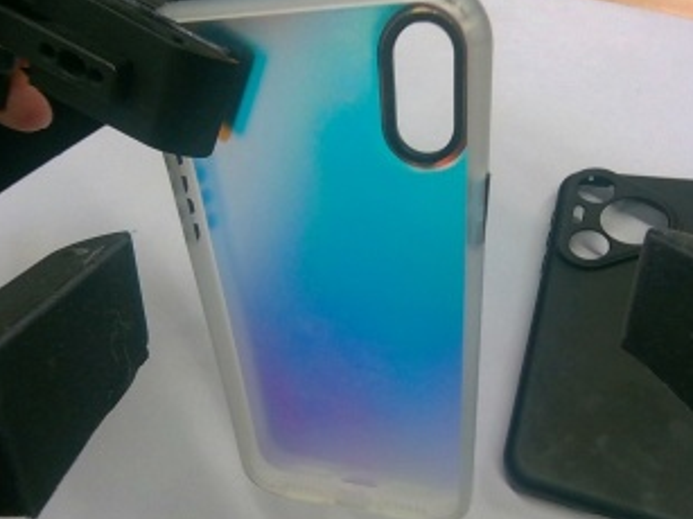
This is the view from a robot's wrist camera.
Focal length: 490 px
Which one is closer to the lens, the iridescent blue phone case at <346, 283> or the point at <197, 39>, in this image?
The point at <197, 39>.
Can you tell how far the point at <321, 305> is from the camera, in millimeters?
135 millimeters.
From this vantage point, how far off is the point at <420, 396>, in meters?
0.141 meters.
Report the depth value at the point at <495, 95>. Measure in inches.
12.9 inches.
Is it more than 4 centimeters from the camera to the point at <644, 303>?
Yes.
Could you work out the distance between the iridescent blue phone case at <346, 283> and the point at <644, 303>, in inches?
2.7 inches.
